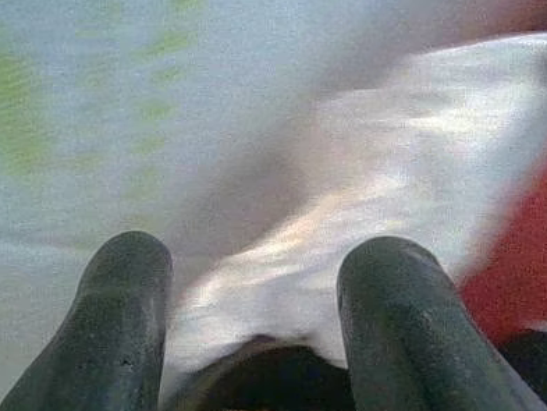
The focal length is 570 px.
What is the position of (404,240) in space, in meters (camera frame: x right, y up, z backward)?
(0.022, -0.006, -0.098)

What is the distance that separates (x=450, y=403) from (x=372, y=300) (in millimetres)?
25

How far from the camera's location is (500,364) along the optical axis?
67mm

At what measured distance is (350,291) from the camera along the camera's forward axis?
97mm

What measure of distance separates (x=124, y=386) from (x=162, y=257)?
0.04 meters

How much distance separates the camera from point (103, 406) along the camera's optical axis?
0.06m

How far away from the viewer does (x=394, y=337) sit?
0.242 feet

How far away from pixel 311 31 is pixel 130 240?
0.392 feet

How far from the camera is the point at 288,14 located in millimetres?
172

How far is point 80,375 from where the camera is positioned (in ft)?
0.19

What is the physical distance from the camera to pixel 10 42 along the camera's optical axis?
0.10m

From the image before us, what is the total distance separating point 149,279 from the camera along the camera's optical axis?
0.08 metres

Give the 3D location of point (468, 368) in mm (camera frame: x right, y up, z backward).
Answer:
(22, -18, -64)

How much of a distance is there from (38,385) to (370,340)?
4.6cm

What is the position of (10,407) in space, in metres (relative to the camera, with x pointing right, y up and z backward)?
(-0.029, -0.022, -0.058)

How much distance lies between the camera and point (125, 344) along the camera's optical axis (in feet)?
0.21
